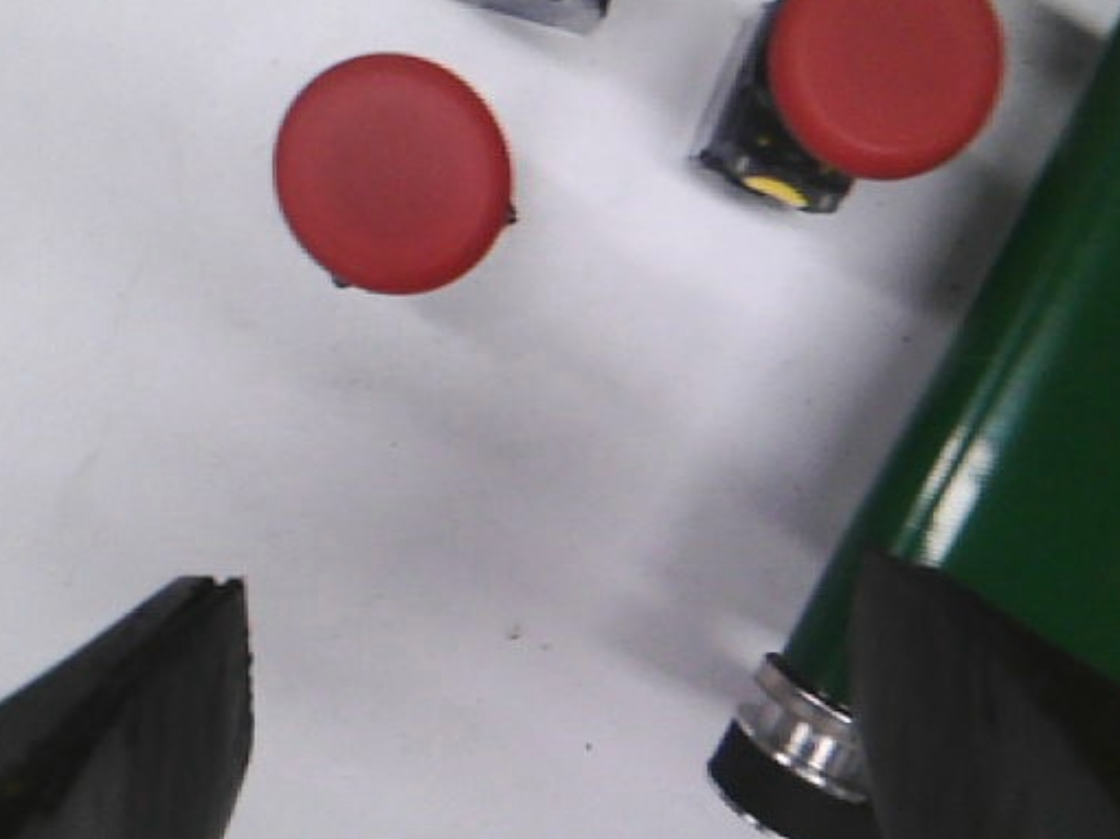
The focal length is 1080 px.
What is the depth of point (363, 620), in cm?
25.9
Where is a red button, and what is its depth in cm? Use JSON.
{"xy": [394, 172], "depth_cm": 17.5}
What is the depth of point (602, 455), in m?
0.258
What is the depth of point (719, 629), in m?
0.265
